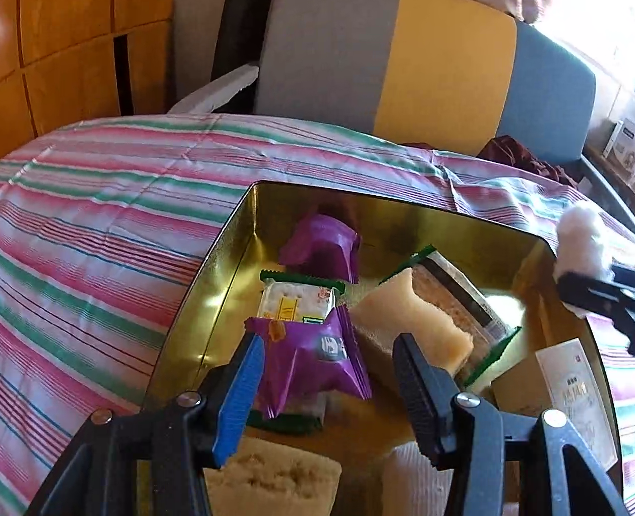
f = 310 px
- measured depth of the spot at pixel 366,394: 6 inches
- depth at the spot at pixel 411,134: 34 inches
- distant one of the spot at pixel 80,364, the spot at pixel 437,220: the spot at pixel 437,220
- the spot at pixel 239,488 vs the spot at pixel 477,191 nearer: the spot at pixel 239,488
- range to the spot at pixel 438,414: 3 inches
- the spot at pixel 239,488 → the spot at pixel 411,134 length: 37 inches
